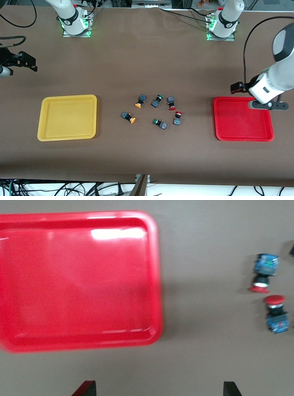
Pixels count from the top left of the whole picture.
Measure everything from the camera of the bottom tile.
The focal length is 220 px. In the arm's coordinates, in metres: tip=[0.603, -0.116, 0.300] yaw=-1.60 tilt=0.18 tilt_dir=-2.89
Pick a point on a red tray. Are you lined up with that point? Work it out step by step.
Red tray: at (77, 279)
Spot straight below the gripper: (161, 299)
Offset right in the picture: about -0.168 m
Offset up in the picture: about 0.040 m
Picture right, in the arm's axes = (cos(yaw), sin(yaw)) = (cos(-1.60), sin(-1.60)) = (-0.029, -1.000)
Picture up, in the arm's axes = (-sin(yaw), cos(yaw)) = (1.000, -0.029)
Move = offset right * picture right + offset up * picture up = -0.168 * (-0.029, -1.000) + 0.040 * (1.000, -0.029) = (0.045, 0.167) m
New position = tip + move = (0.603, -0.116) + (0.045, 0.167) = (0.648, 0.051) m
Distance to move = sqrt(0.045^2 + 0.167^2) = 0.173 m
Lined up (within 0.02 m)? 0.173 >= 0.02, so no
